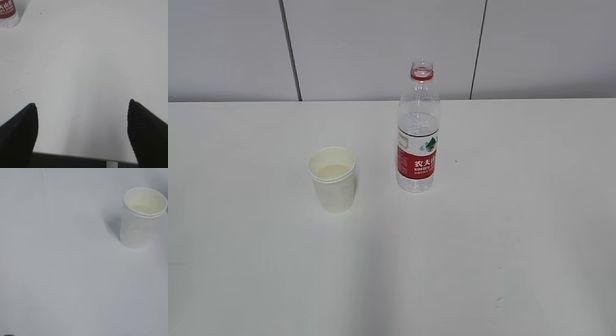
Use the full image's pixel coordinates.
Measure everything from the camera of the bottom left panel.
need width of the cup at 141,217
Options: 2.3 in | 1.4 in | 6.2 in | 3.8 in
2.3 in
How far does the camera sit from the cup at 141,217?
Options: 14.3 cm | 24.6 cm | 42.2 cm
42.2 cm
